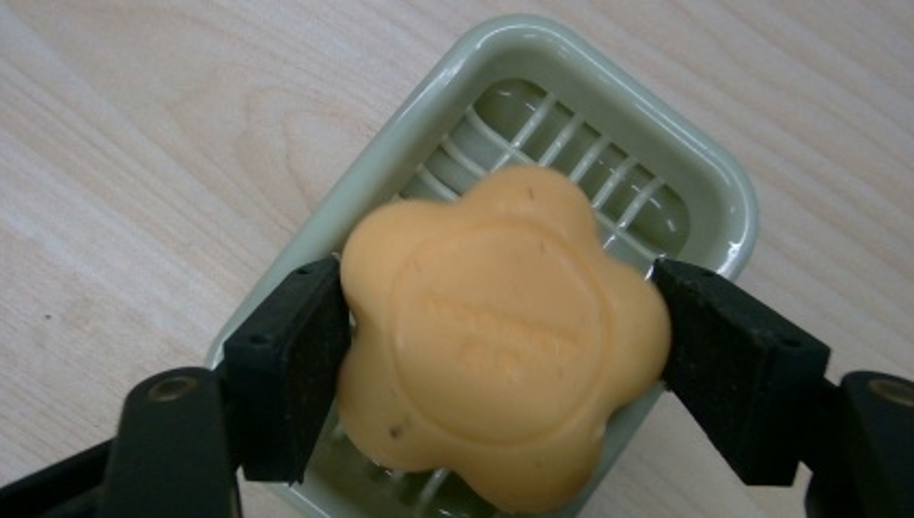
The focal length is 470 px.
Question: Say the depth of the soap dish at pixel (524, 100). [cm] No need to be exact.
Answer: 12 cm.

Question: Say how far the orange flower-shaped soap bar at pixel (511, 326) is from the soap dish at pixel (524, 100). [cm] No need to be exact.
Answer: 7 cm.

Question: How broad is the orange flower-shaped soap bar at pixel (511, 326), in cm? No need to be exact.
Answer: 5 cm.

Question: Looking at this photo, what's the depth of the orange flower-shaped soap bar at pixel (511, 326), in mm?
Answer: 72 mm.

